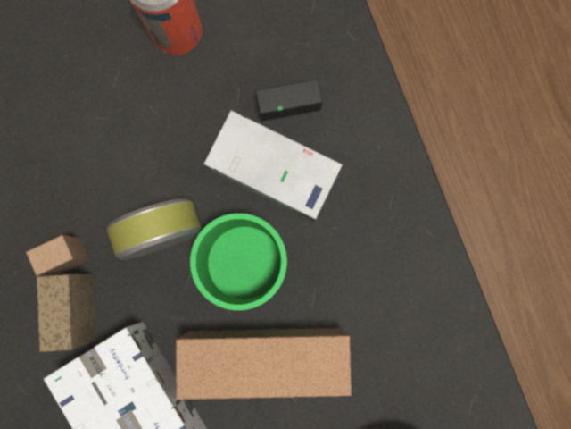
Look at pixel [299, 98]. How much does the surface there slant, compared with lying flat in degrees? 0
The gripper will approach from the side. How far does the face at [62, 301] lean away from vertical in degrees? 90
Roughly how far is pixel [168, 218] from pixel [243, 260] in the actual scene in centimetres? 11
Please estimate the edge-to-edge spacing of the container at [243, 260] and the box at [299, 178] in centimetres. 3
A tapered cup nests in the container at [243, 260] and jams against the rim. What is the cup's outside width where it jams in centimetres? 8
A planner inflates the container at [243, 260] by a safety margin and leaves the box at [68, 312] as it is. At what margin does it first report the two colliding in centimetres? 11
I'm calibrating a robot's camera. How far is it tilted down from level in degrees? 85
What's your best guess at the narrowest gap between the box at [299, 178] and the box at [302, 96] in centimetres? 1
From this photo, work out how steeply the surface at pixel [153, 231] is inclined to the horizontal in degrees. 6
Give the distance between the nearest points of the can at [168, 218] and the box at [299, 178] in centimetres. 4
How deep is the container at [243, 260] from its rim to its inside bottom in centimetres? 9
